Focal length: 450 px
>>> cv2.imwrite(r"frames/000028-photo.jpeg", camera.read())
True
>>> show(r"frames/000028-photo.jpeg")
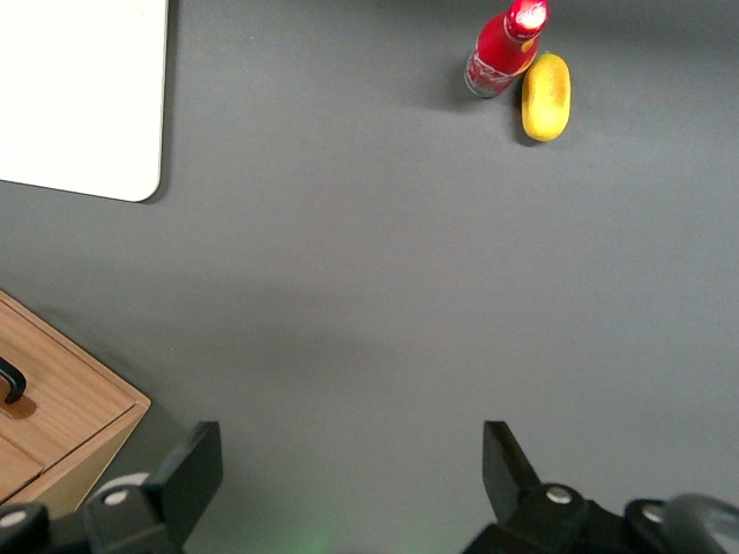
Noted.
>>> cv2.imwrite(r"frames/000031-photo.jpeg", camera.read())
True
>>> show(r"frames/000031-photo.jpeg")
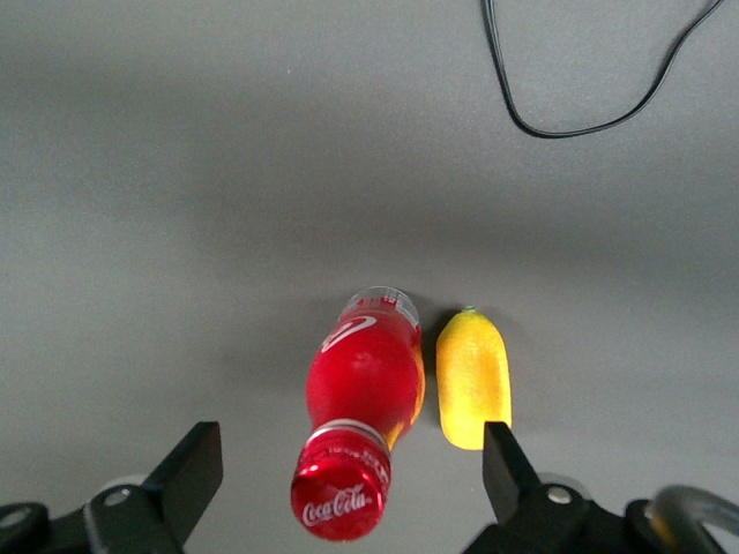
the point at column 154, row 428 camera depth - 32.0 cm
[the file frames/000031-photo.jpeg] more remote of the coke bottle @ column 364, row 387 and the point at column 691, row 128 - the point at column 691, row 128
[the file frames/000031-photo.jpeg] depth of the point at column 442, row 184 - 28.0 cm
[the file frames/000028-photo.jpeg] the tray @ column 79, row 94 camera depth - 52.2 cm
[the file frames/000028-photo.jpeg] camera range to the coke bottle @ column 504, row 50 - 35.7 cm
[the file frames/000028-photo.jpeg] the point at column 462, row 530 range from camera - 60.7 cm
